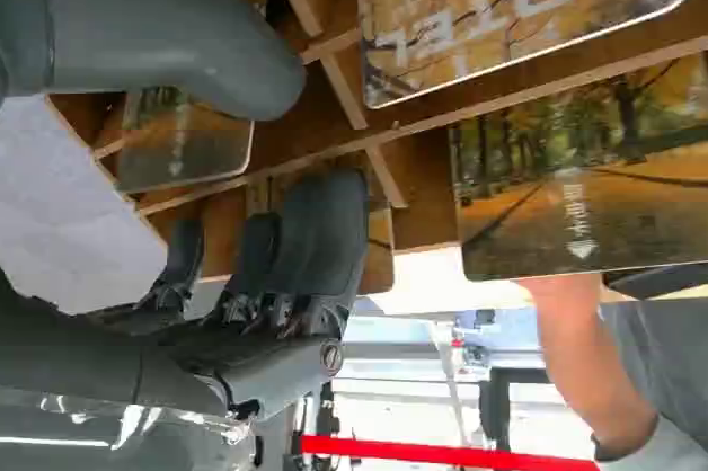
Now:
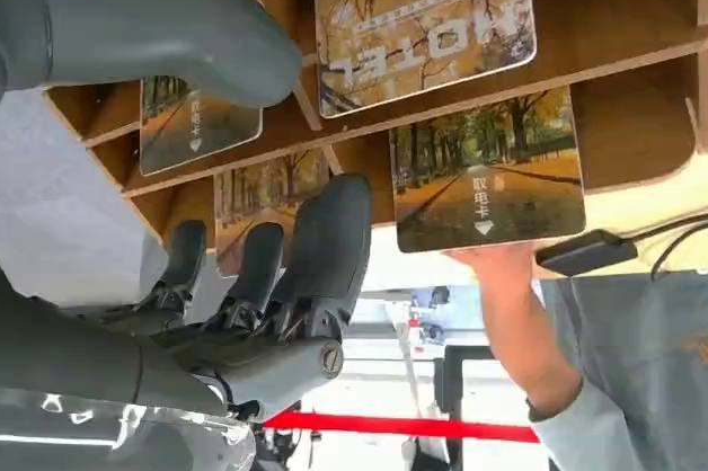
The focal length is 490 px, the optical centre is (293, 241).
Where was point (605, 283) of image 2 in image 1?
[680, 305]
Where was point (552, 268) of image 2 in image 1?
[623, 290]
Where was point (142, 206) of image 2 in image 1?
[162, 224]
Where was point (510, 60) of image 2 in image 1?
[641, 9]
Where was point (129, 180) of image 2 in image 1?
[143, 196]
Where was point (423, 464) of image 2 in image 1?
out of view
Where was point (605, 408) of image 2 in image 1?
[687, 450]
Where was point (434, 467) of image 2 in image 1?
out of view
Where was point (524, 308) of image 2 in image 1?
[590, 334]
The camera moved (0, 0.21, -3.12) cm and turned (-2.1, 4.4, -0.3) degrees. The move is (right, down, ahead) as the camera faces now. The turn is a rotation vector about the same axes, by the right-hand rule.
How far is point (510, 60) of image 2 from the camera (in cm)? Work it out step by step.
In image 1: (641, 9)
Lens distortion: small
Without the rotation = (641, 9) rotated by (2.1, -4.4, 0.3) degrees = (594, 1)
Disparity in x = 594 - 510 = 84 px
Pixels from centre = 594 - 293 = 301 px
Depth = (focal length * move right - pixels from centre * move ahead) / disparity = (490 * 0 - 301 * (-3.12)) / 84 = (0 - (-939.12)) / 84 = 939.12 / 84 = 11.2 cm
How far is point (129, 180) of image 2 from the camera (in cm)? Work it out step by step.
In image 1: (143, 196)
Lens distortion: small
Without the rotation = (143, 196) rotated by (2.1, -4.4, 0.3) degrees = (100, 175)
Disparity in x = 100 - 129 = -29 px
Pixels from centre = 100 - 293 = -193 px
Depth = (focal length * move right - pixels from centre * move ahead) / disparity = (490 * 0 - (-193) * (-3.12)) / (-29) = (0 - 602.16) / (-29) = -602.16 / (-29) = 20.8 cm
